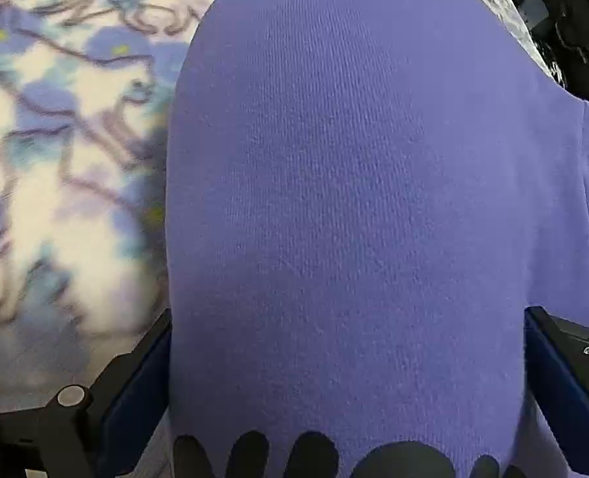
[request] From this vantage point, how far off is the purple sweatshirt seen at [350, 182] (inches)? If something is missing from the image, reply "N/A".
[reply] 3.9
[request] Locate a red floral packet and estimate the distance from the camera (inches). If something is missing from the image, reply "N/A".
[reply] N/A
